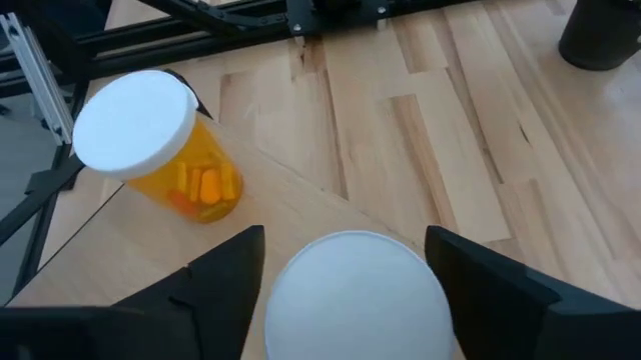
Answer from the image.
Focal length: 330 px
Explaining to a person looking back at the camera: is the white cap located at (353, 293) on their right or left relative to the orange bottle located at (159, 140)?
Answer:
left
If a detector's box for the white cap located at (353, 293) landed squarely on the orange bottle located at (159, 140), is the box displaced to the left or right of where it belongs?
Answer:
left
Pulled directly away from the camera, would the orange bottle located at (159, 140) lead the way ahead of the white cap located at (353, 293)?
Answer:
yes
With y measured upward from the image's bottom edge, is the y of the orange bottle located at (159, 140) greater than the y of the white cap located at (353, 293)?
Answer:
yes
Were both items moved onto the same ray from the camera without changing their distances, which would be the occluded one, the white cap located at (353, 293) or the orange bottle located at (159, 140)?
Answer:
the orange bottle
